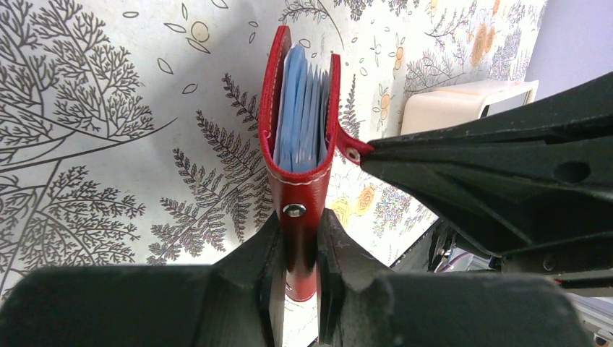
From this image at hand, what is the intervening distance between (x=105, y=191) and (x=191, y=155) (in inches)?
1.33

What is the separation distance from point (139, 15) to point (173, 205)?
2.82 inches

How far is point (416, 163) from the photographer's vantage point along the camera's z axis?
0.425 ft

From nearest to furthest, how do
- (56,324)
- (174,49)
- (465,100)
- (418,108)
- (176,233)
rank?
(56,324)
(174,49)
(176,233)
(465,100)
(418,108)

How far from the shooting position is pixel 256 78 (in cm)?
14.3

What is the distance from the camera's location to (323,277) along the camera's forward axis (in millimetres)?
81

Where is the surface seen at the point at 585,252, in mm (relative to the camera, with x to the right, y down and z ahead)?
(100, 27, 111)

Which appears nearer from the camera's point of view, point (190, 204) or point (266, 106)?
point (266, 106)

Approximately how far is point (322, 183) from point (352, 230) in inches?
7.15

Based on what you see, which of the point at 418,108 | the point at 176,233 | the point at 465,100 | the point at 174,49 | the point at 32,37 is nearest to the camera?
the point at 32,37

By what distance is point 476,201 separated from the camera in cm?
13.1

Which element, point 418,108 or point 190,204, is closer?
point 190,204

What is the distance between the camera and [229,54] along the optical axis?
129 millimetres

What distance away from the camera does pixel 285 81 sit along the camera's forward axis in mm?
106

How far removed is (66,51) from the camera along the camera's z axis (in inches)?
3.54

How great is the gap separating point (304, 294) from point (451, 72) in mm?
281

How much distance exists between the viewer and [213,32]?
0.397 feet

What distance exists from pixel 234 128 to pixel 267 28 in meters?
0.047

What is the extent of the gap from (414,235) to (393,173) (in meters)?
0.281

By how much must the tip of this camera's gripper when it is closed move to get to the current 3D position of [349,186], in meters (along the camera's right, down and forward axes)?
(0.034, -0.011, 0.087)

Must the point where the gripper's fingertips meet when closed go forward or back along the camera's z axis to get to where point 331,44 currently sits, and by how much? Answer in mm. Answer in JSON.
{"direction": "forward", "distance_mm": 24}

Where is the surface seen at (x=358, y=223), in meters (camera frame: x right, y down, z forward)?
(0.044, 0.040, 0.266)

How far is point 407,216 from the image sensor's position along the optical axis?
1.155 feet

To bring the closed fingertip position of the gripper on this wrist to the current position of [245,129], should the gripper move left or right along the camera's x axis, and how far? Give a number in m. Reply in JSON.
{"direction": "left", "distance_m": 0.027}

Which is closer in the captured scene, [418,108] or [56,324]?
[56,324]

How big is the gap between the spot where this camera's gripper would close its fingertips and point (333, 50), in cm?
9.6

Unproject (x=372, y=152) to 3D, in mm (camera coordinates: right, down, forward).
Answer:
(29, -11, 142)
